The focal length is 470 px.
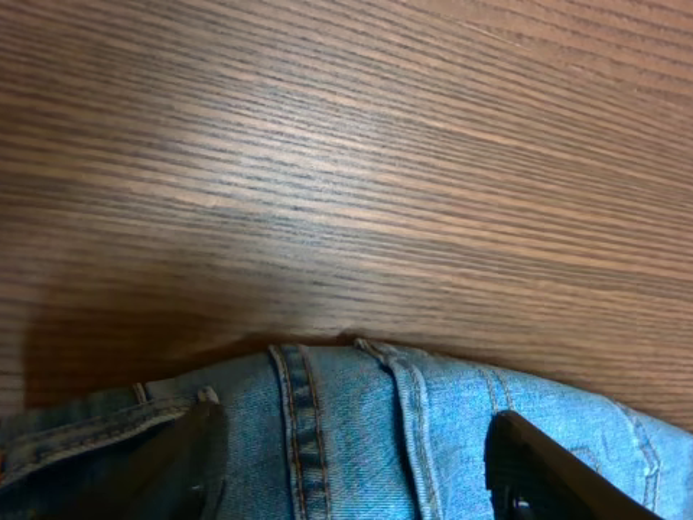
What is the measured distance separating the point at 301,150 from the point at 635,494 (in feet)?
0.660

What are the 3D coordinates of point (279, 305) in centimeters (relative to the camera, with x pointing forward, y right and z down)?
(16.8, -2.4, 1.6)

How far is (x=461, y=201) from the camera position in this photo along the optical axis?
184 millimetres

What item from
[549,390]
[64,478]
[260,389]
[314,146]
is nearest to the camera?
[64,478]

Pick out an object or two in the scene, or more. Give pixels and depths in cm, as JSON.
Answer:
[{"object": "waistband", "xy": [329, 379], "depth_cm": 14.1}]

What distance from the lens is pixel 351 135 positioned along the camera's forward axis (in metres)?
0.164

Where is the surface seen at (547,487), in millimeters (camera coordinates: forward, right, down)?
(65, 29, 32)

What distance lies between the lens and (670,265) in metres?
0.230

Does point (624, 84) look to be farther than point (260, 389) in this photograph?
Yes

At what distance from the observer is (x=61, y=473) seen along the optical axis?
103 millimetres

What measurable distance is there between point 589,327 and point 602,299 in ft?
0.047

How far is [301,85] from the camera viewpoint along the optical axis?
156 millimetres

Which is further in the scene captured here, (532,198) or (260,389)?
(532,198)

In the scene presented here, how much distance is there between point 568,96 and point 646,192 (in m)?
0.066

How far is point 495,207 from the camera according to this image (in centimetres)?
18.9

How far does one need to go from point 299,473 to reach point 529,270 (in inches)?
5.17

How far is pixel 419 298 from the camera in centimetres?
18.6

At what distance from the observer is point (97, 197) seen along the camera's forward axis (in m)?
0.143
